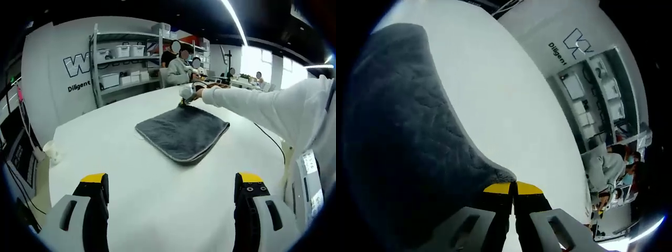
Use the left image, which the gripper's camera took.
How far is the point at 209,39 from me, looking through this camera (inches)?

167.0 inches

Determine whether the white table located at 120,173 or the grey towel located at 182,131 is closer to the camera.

the white table

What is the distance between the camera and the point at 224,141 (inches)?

15.9 inches

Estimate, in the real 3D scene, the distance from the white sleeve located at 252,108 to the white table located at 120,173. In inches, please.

18.6 inches

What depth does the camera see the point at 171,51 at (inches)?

74.4 inches

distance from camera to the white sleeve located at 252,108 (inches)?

11.9 inches

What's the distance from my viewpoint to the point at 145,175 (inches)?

11.2 inches

